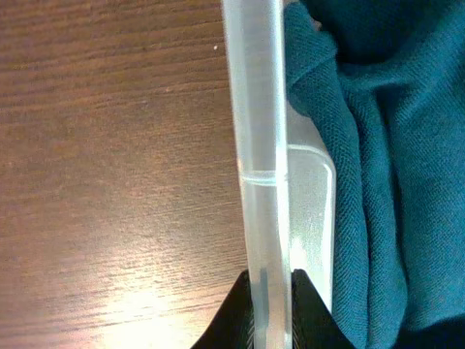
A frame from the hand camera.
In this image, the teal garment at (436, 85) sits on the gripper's right.
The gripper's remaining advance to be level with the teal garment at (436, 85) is 8.7cm.
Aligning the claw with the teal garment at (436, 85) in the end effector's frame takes 7.9cm to the right and 4.4cm up.
